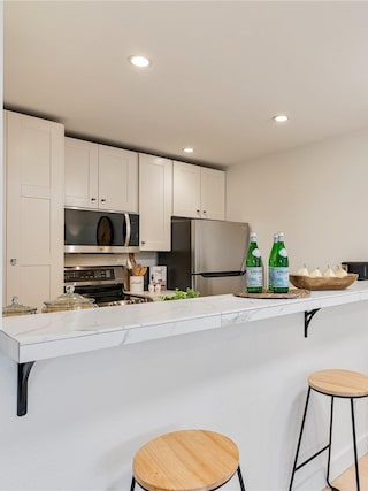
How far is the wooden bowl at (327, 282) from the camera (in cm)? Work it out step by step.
Edges: (289, 280), (357, 279)
Actual size ≈ 36.9 cm
Size in the image = √((357 - 289)² + (280 - 279)²) = 68 px
Focal length ≈ 370 px
Depth = focal length × actual size / size in the image = 370 × 36.9 / 68 = 200.8 cm
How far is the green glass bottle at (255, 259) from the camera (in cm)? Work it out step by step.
Edges: (254, 232), (254, 293)
Actual size ≈ 28.8 cm
Size in the image = 293 - 232 = 61 px
Depth = focal length × actual size / size in the image = 370 × 28.8 / 61 = 174.7 cm
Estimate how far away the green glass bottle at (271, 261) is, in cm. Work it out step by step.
Edges: (273, 234), (269, 291)
Actual size ≈ 27.4 cm
Size in the image = √((273 - 269)² + (291 - 234)²) = 57 px
Depth = focal length × actual size / size in the image = 370 × 27.4 / 57 = 177.9 cm
